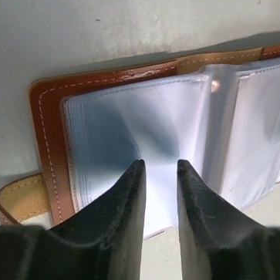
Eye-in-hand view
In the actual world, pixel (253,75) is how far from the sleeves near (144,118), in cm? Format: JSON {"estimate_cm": 6}
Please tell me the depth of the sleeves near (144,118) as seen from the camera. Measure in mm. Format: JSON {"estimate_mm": 140}
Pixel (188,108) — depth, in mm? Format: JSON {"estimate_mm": 148}
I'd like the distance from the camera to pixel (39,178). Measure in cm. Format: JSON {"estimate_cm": 14}
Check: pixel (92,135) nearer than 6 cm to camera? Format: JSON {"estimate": false}
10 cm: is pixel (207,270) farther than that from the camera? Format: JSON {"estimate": false}
